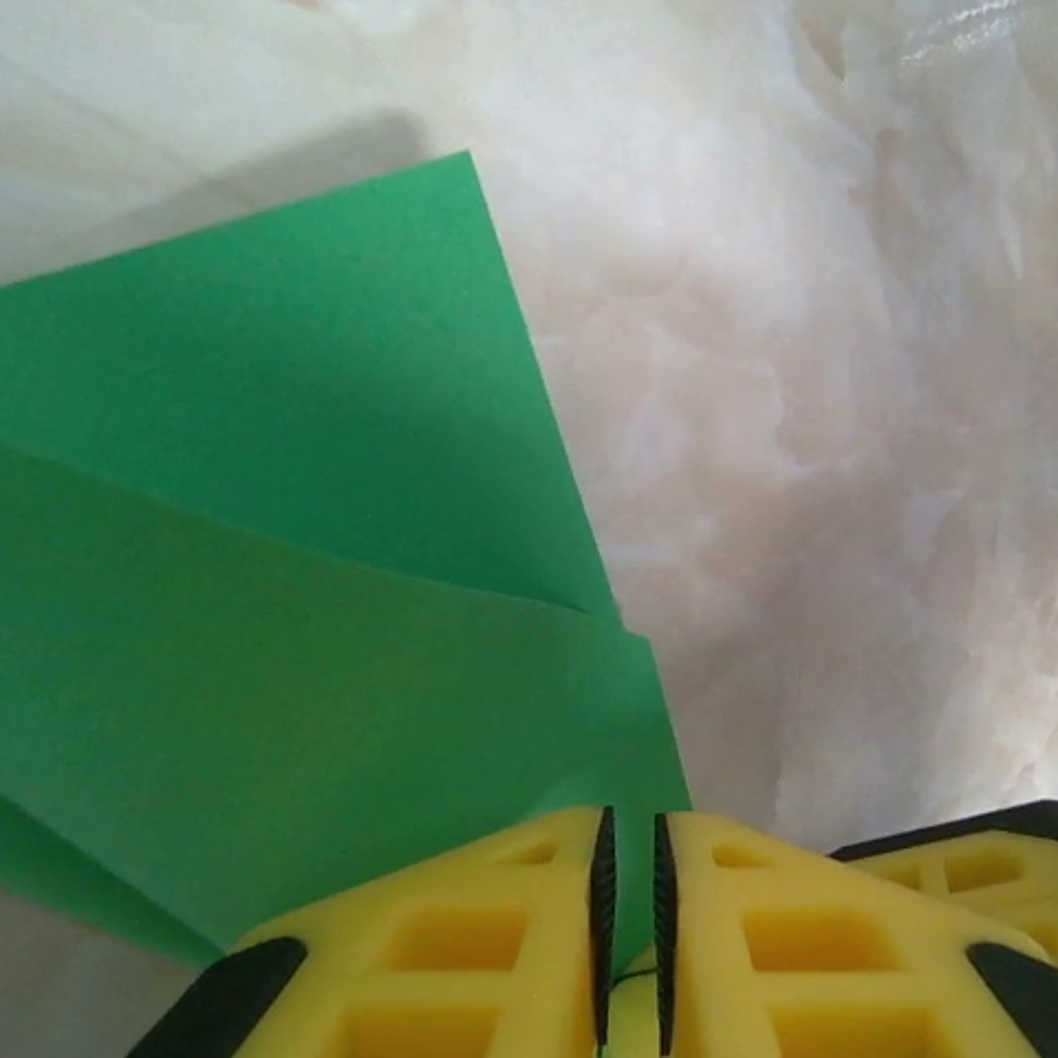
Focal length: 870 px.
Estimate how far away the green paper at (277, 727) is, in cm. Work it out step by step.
Real size ≈ 3.5 cm
Edge pixels: (212, 942), (329, 558)
Size in the image = √((329 - 212)² + (942 - 558)²) = 401 px
Distance = focal length · real size / size in the image = 870 · 3.5 / 401 = 7.6 cm
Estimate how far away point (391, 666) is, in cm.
7.9
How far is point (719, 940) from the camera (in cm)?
6.5
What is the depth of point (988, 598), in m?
0.184
